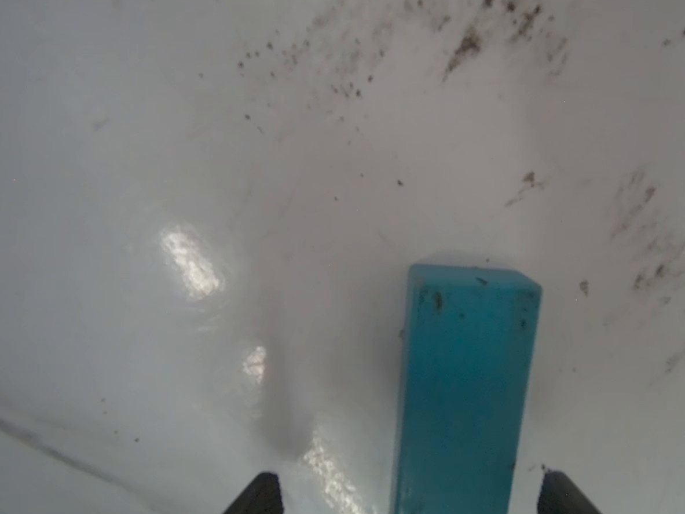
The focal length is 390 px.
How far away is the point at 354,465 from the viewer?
107 mm

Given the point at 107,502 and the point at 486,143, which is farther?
the point at 107,502

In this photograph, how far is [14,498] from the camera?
4.57 inches

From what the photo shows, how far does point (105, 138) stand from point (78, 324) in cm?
4.2

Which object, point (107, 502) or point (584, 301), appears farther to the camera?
point (107, 502)

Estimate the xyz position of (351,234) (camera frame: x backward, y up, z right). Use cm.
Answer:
(-9.6, 0.5, 0.3)

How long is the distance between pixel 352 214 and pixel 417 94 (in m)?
0.03

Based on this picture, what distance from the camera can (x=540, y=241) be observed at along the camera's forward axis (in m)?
0.09

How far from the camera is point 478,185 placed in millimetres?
91

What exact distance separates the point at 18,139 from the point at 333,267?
7.1cm

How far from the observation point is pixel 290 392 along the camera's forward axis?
4.12 inches

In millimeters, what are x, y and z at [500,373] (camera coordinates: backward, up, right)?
(-84, -25, 37)

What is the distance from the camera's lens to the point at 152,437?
0.11 metres

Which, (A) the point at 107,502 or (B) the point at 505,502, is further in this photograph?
(A) the point at 107,502

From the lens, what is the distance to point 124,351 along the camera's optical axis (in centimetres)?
10.6

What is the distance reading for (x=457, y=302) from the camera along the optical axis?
3.23 inches

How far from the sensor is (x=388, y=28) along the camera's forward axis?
0.09 meters

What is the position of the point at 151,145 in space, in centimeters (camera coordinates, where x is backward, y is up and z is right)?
(-9.6, 2.3, -4.1)

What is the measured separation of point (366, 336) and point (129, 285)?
5.7 centimetres
